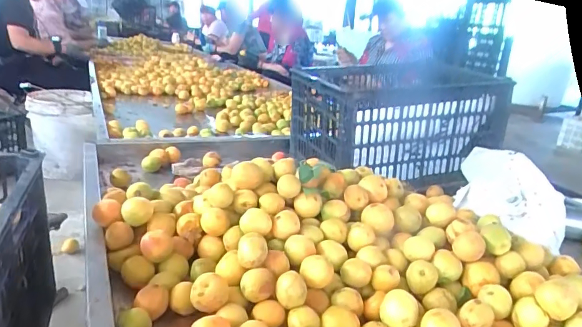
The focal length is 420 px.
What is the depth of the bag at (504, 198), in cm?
88.9
